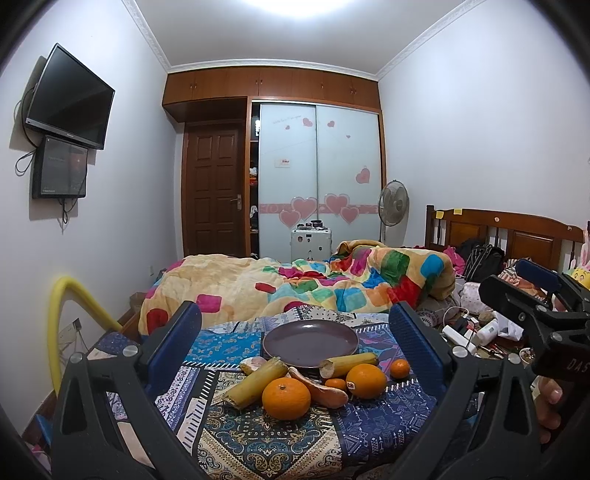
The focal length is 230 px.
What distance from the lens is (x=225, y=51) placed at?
1719 mm

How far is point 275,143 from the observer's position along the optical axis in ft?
7.319

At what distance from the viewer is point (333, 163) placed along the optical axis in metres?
2.325

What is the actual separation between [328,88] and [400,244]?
75.22 inches

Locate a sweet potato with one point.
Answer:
(319,388)

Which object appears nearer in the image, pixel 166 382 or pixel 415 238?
pixel 166 382

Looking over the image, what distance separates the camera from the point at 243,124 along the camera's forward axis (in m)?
2.654

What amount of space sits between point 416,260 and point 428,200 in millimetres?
1219

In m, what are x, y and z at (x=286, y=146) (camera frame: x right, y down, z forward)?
(-0.101, -0.959, 2.246)

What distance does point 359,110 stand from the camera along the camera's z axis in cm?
228.5

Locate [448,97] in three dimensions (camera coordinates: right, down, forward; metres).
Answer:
(1.209, -1.113, 1.227)

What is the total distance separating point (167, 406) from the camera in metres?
0.232

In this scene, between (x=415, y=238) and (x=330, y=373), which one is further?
(x=415, y=238)

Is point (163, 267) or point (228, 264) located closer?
point (228, 264)

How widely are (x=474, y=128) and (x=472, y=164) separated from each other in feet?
0.867

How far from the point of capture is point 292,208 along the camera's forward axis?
2329 mm

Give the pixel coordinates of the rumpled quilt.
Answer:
[295, 284]

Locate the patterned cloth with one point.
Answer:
(266,439)

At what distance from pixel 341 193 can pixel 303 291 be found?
1.708 metres

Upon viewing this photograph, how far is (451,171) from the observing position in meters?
1.395

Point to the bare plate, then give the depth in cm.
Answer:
(311,343), 44.5 cm
